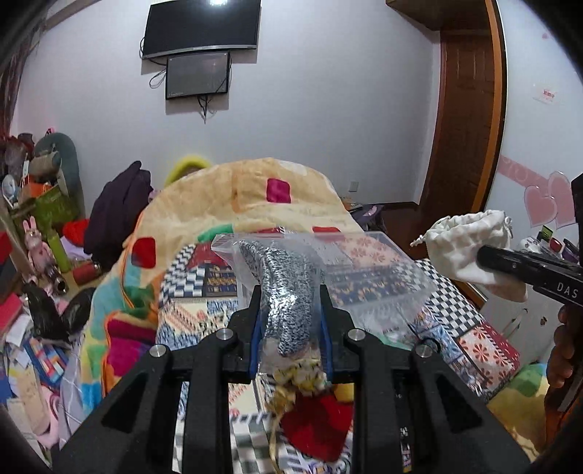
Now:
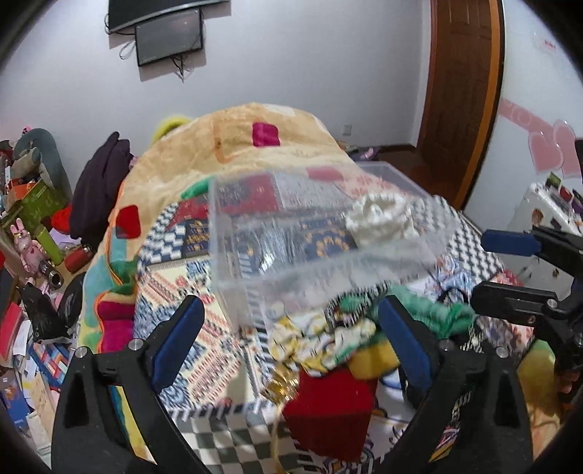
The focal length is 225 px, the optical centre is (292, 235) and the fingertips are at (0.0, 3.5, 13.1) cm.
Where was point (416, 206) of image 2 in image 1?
[405, 268]
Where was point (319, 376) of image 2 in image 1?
[310, 396]
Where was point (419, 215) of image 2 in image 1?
[408, 276]
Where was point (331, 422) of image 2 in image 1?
[317, 431]
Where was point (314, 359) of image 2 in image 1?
[308, 382]
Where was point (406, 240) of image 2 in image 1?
[391, 297]
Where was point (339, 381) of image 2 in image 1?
[326, 401]
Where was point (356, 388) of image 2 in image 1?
[339, 408]
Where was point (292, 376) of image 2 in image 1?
[290, 394]
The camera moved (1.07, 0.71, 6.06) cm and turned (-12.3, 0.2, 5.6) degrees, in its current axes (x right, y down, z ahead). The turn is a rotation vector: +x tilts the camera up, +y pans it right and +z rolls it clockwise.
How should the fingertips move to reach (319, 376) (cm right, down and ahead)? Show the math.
Match in image 1: (310, 396)
Lens distortion: too large to triangulate
Depth ≈ 13.9 cm
Right of the camera ≈ 2.0 cm
Down from the camera ≈ 10.2 cm
From the fingertips = (right, down, depth) − fingertips = (2.0, 10.2, 13.9) − (0.0, 3.5, 13.1) = (2.0, 6.7, 0.8) cm
Between the fingers? no
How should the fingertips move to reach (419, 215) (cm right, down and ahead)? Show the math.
Match in image 1: (408, 276)
Lens distortion: too large to triangulate
Depth ≈ 25.8 cm
Right of the camera ≈ 16.6 cm
Down from the camera ≈ -2.6 cm
From the fingertips = (right, down, depth) − fingertips = (16.6, -2.6, 25.8) − (0.0, 3.5, 13.1) = (16.6, -6.1, 12.7) cm
Between the fingers? no
